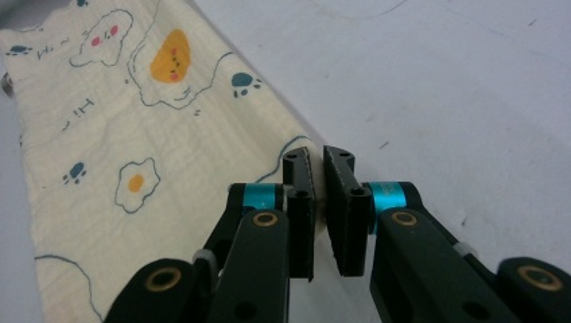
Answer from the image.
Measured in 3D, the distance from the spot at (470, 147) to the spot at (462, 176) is 13 millimetres.
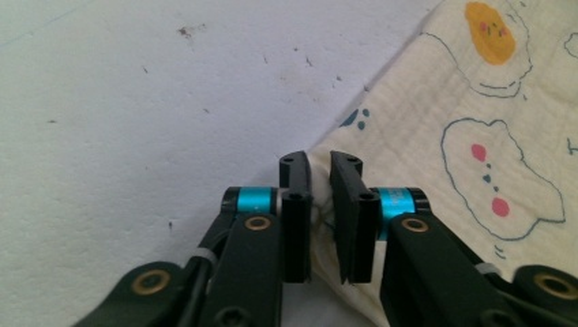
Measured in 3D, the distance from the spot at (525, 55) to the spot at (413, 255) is 185 millimetres.
